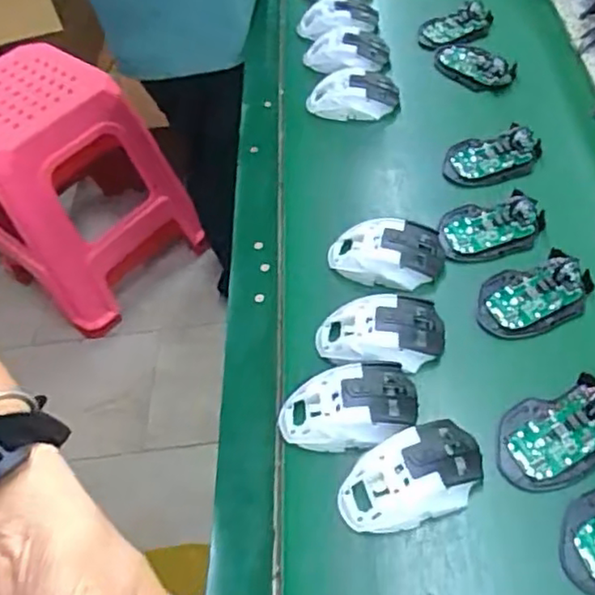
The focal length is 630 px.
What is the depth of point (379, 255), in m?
0.621
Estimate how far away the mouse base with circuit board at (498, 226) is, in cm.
66.1
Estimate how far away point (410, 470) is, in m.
0.478
